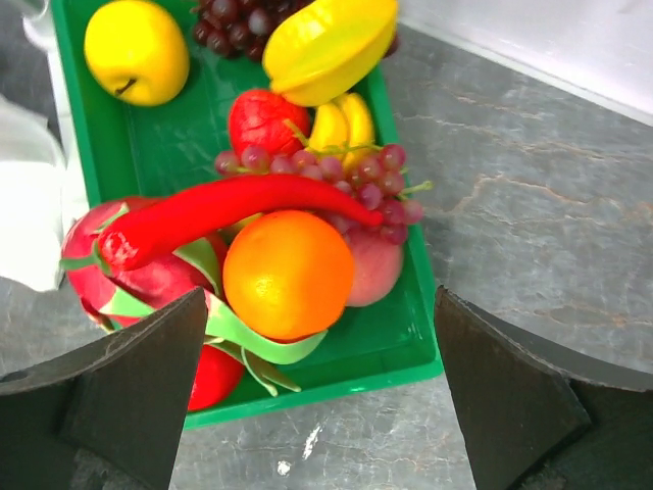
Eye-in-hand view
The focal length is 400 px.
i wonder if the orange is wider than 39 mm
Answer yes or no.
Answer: yes
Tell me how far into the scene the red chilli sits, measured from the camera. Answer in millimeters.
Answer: 205
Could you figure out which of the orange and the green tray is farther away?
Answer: green tray
